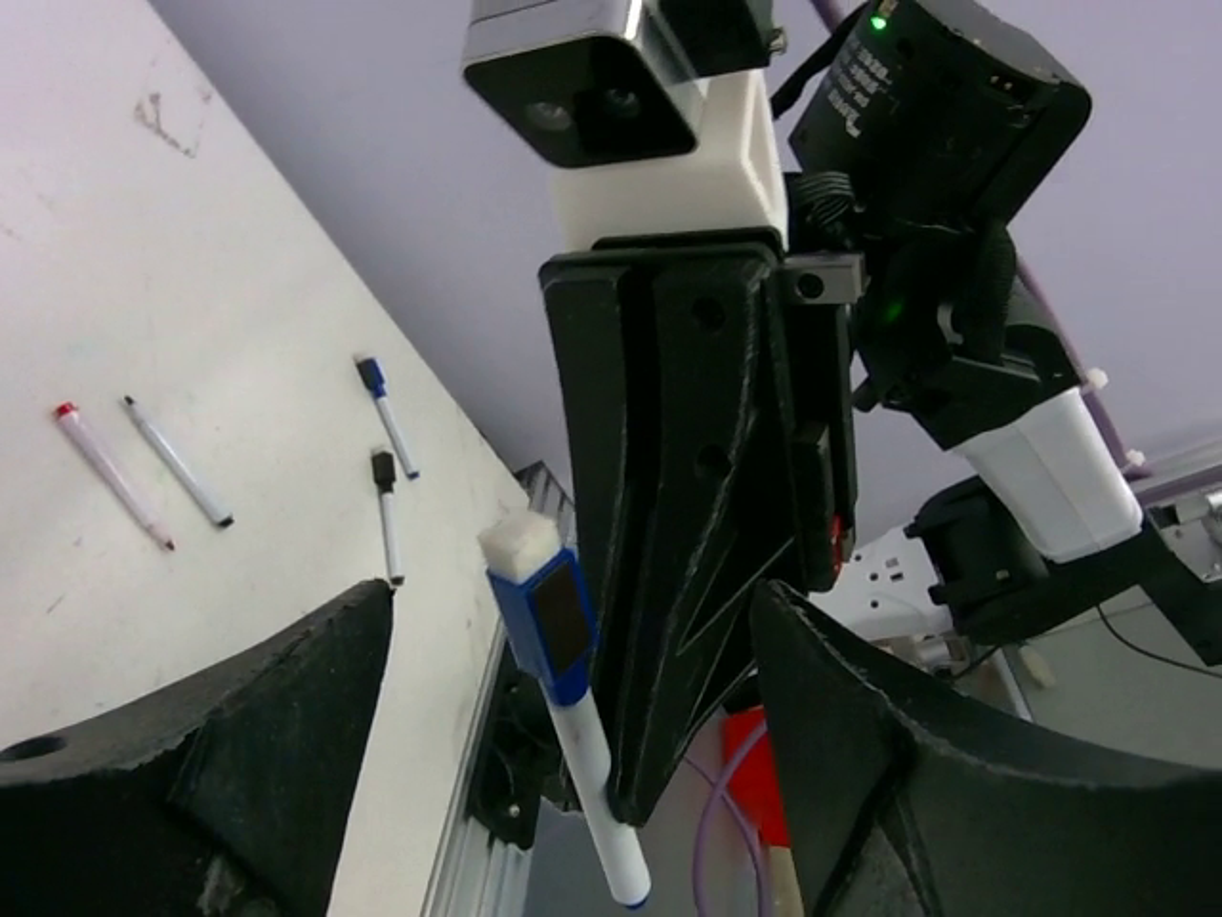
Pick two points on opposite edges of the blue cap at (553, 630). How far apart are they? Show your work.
True size ≈ 1.7 cm
Edge pixels: (511, 644), (595, 618)
Apparent size = √((595 - 511)² + (644 - 618)²) = 88 px
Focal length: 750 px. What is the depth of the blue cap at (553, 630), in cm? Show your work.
Distance = focal length · true size / apparent size = 750 · 1.7 / 88 = 14.5 cm
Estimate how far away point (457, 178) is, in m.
0.651
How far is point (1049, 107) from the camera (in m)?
0.200
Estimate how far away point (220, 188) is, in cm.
53.7
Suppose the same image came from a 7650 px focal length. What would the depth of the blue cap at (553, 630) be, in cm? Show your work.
Distance = focal length · true size / apparent size = 7650 · 1.7 / 88 = 147.8 cm
